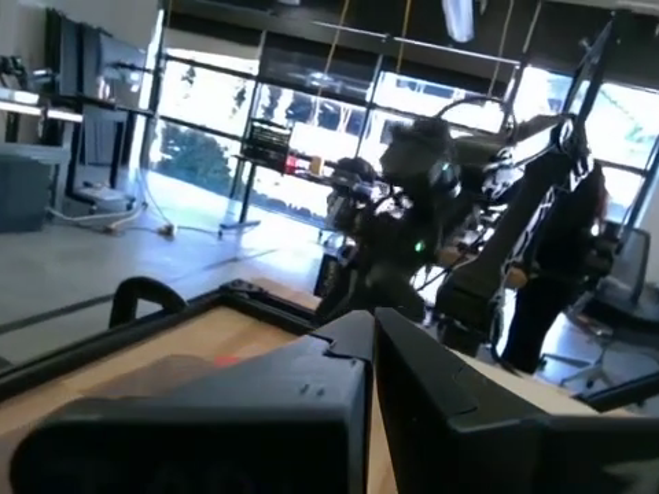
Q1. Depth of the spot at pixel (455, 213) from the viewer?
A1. 440 mm

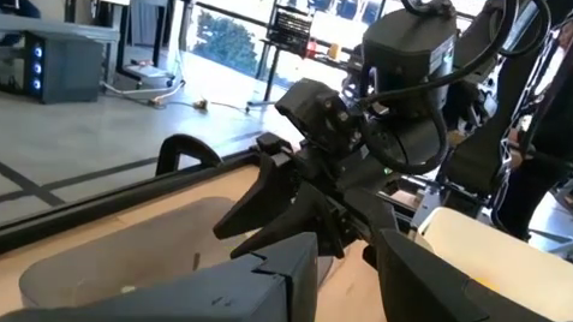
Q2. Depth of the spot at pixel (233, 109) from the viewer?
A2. 3980 mm

